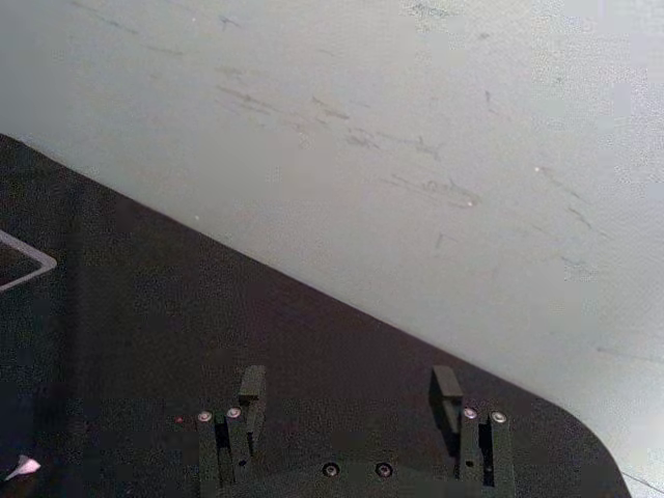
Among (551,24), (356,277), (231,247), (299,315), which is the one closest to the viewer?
(551,24)

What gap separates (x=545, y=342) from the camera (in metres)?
0.411

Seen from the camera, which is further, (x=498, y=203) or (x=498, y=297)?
(x=498, y=297)

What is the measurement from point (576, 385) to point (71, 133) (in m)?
0.630

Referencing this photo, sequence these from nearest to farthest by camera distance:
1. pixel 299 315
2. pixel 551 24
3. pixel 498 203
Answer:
pixel 551 24, pixel 498 203, pixel 299 315

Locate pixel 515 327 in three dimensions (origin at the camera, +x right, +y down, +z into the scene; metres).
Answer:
(0.189, 0.080, 0.414)

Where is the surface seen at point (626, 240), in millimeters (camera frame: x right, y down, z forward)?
(261, -8, 357)

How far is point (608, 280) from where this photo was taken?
37.3cm

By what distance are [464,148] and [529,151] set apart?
0.179ft

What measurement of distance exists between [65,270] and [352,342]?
264 millimetres

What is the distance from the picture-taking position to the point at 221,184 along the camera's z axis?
44.8 cm

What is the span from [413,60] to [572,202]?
0.614 ft

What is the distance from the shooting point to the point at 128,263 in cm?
38.2

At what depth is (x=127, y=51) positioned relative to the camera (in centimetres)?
42.4

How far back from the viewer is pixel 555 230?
37.0cm

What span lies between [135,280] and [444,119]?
31.2cm

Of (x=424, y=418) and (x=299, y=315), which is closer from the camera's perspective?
(x=424, y=418)

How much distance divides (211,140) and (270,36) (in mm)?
122

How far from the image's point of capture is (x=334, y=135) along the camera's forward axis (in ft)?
1.296

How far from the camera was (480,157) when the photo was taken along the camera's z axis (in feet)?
1.199

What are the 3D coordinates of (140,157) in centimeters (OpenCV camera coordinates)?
(-21.6, -10.5, 46.4)

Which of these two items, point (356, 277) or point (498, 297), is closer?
point (498, 297)

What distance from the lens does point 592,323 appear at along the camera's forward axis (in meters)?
0.391
